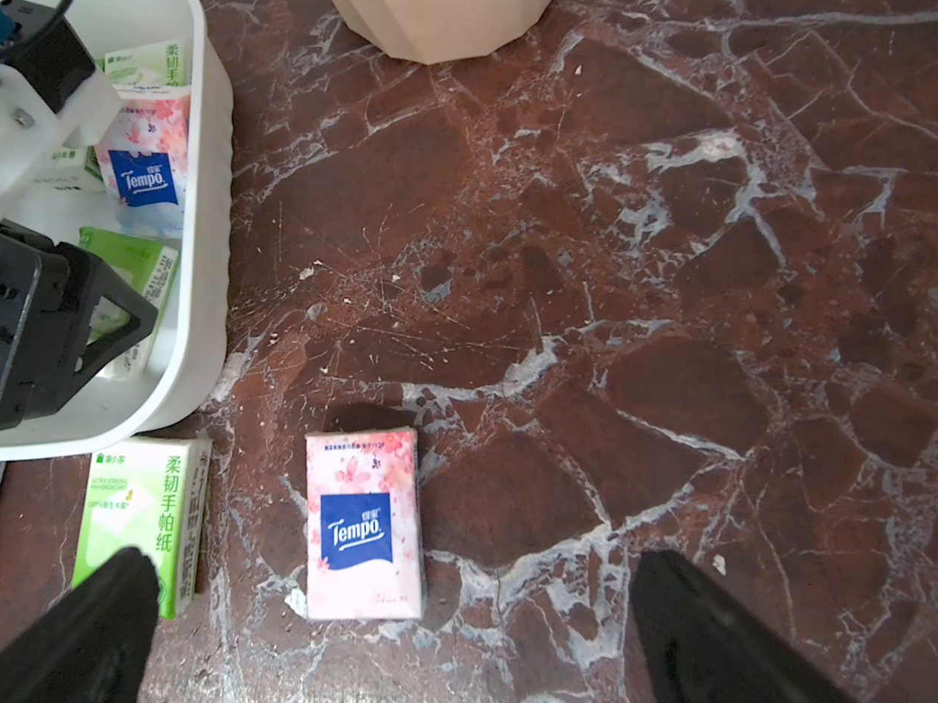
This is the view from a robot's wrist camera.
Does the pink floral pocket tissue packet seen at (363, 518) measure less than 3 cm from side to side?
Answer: No
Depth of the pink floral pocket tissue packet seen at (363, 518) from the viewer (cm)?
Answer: 22.9
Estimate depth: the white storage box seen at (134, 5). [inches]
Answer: 11.7
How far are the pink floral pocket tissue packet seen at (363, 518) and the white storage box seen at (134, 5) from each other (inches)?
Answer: 11.7
